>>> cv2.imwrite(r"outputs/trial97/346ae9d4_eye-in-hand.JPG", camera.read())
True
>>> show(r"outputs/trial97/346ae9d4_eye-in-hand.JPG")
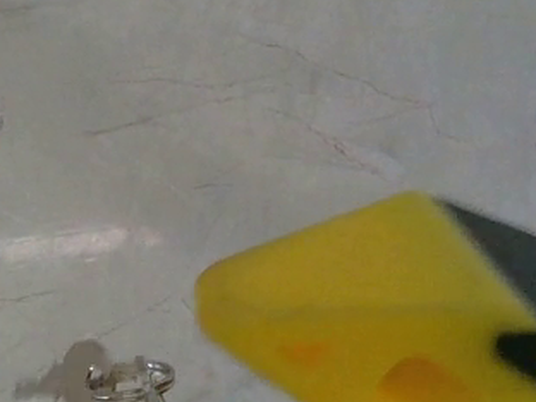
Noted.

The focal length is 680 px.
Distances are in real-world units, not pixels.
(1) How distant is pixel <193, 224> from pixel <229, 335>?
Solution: 19.1 centimetres
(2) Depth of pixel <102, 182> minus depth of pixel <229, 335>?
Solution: 16.2 centimetres
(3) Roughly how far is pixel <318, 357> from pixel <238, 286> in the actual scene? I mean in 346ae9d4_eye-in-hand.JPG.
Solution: 1.3 centimetres
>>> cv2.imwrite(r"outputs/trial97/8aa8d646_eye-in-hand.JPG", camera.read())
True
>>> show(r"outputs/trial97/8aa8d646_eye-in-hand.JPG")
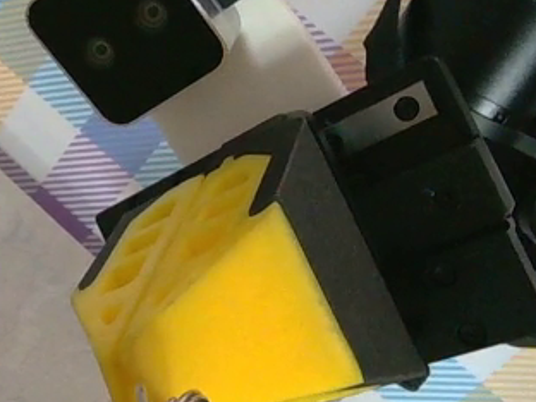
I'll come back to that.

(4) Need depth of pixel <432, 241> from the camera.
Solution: 16.4 centimetres
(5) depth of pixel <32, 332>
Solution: 55.6 centimetres
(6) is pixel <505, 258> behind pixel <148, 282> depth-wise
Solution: yes
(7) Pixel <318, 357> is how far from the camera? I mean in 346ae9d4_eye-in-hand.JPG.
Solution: 8.3 centimetres
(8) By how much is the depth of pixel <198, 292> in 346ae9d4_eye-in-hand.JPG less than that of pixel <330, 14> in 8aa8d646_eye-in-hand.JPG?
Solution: 63.8 centimetres
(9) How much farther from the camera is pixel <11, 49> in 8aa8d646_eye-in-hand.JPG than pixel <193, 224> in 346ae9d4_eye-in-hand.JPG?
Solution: 51.9 centimetres
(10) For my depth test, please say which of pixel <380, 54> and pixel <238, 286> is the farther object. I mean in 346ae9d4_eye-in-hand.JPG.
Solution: pixel <380, 54>
